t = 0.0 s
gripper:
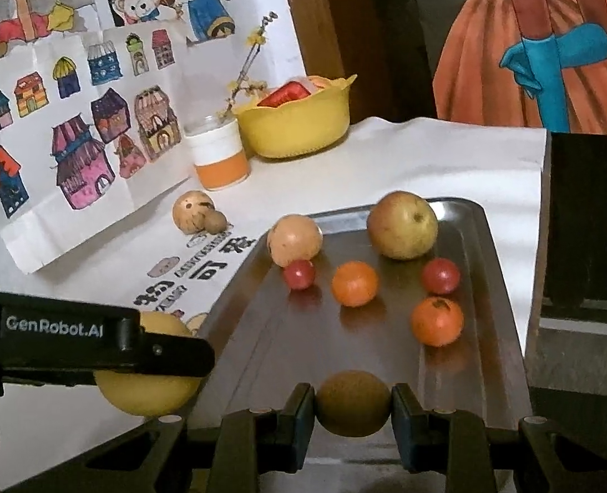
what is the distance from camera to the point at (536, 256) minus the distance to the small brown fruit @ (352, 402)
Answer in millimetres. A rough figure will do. 156 mm
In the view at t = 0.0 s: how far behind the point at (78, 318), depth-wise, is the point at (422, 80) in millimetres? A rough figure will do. 761 mm
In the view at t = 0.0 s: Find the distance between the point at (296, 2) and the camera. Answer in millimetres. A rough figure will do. 695 mm
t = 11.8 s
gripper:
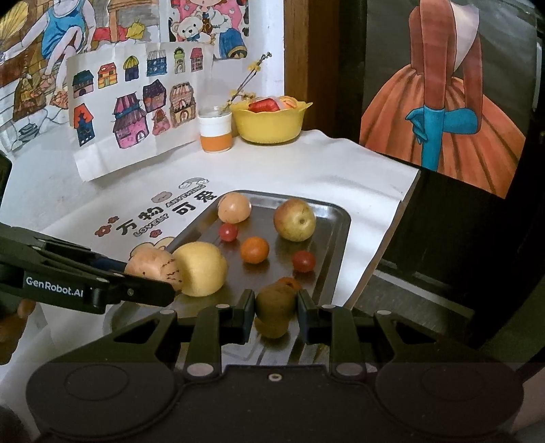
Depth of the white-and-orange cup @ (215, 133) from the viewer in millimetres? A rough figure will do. 566 mm
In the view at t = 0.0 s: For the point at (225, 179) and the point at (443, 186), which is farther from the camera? the point at (225, 179)
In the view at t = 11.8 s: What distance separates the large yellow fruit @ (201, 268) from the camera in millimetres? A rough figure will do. 230 mm
